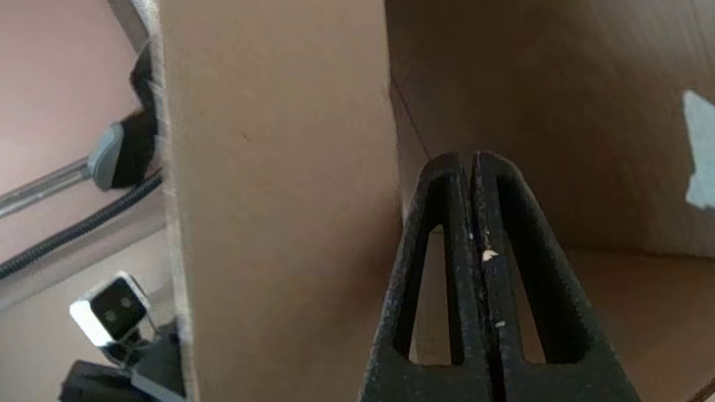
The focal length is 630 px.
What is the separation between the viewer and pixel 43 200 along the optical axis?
135.5 cm

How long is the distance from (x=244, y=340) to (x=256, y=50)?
68 mm

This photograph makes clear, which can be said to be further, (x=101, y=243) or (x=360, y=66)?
(x=101, y=243)

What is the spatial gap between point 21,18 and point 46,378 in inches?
29.31

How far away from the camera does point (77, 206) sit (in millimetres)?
1374

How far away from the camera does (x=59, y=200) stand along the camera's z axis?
4.477ft

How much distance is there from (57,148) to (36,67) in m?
0.17

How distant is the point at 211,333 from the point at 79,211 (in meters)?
1.34

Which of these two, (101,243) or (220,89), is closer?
(220,89)

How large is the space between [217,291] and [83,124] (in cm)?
135.2

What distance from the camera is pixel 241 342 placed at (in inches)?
5.86

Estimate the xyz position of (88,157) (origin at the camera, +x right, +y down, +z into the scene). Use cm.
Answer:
(-55.9, -9.0, 136.6)

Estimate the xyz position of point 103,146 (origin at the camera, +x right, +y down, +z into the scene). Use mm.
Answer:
(-494, -107, 1274)

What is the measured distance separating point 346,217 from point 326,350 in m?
0.03

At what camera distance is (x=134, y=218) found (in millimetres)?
1265

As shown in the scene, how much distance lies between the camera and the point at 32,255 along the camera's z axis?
47.79 inches

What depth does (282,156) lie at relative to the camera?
0.15m

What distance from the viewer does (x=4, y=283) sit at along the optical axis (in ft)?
3.89

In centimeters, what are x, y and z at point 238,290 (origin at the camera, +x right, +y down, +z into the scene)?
(-2.8, 2.1, 15.1)

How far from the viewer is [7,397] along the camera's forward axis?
1.36m
